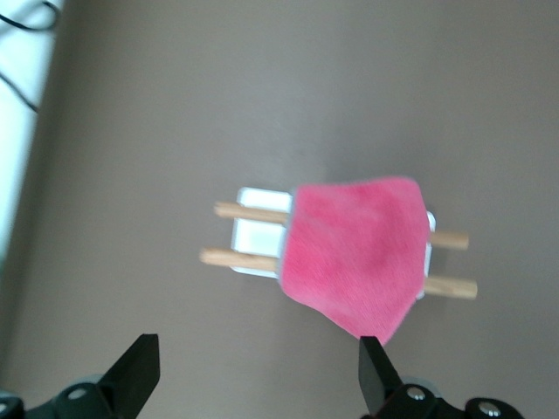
How wide should I open the fingers to get around the fuzzy pink-red fleece towel (cm)? Use a full sentence.
=> Width-wise, the fuzzy pink-red fleece towel comes in at 12cm.
